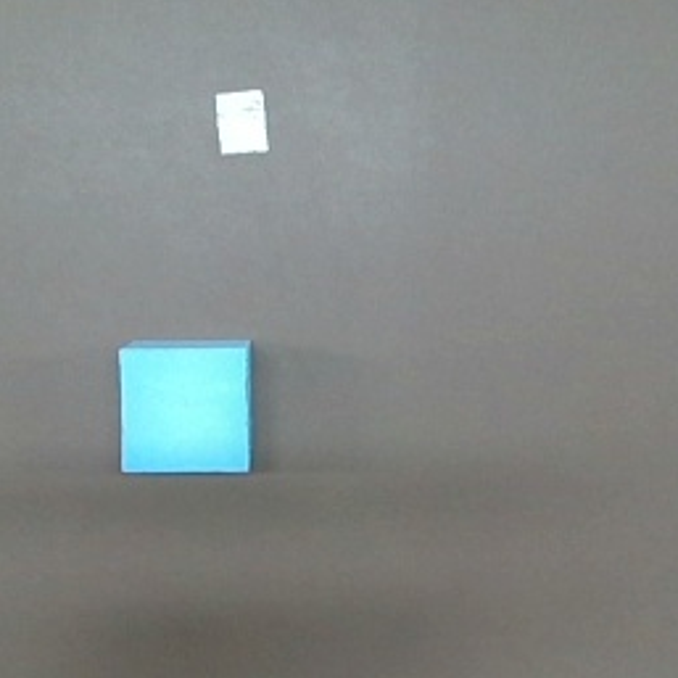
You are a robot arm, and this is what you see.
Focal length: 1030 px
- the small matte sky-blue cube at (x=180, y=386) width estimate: 6.2 centimeters
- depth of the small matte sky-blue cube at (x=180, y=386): 50.0 centimeters
